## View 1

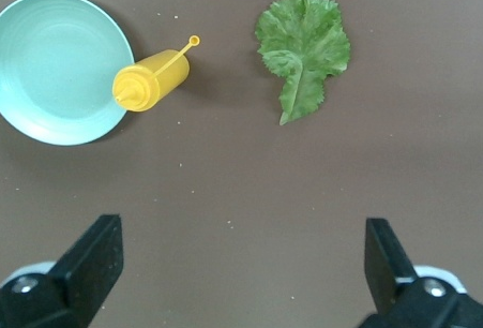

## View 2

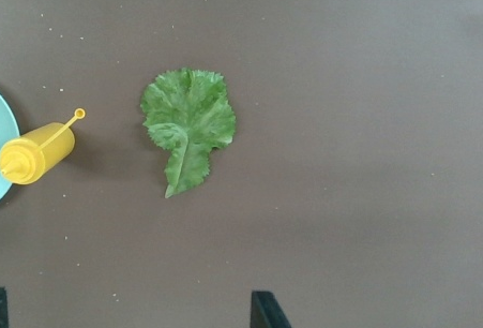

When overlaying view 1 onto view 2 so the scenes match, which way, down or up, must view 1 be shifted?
down
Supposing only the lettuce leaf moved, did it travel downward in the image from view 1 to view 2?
yes
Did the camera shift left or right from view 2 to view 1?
left
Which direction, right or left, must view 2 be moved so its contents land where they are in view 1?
right
